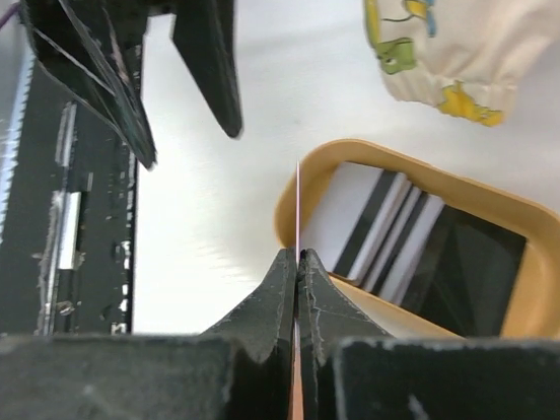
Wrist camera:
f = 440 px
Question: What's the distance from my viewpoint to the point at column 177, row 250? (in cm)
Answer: Somewhere near 34.8 cm.

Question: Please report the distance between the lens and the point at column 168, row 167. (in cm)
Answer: About 38.2 cm from the camera.

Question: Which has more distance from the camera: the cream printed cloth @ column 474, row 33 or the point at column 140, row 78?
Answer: It would be the point at column 140, row 78.

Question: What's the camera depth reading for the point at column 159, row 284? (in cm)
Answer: That's 33.9 cm.

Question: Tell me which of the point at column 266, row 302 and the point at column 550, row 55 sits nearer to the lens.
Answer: The point at column 266, row 302 sits closer.

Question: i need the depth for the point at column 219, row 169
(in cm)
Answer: Estimated at 37.3 cm.

